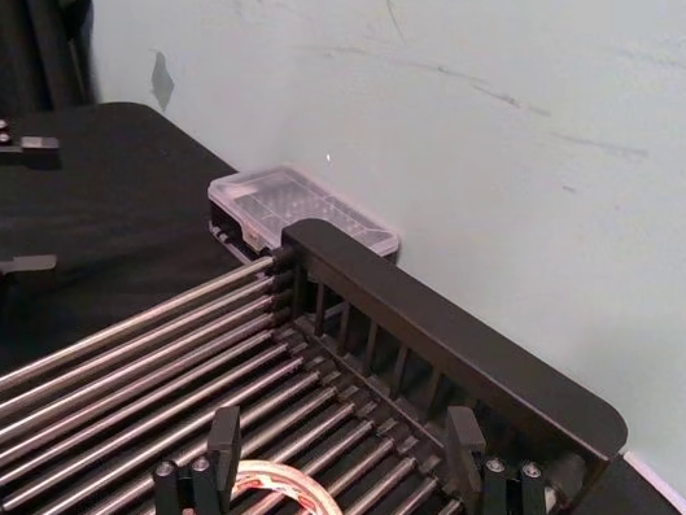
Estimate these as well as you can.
> Which one's further back, point x=567, y=388 or point x=511, y=35?
Point x=511, y=35.
> Which one is more in the foreground, point x=604, y=462 or point x=416, y=129?
Point x=604, y=462.
> Who's farther from the camera here, point x=204, y=510 or point x=669, y=236?
Point x=669, y=236.
> Work out how far point x=628, y=136 is from the camera's viewpoint.
About 25.7cm.
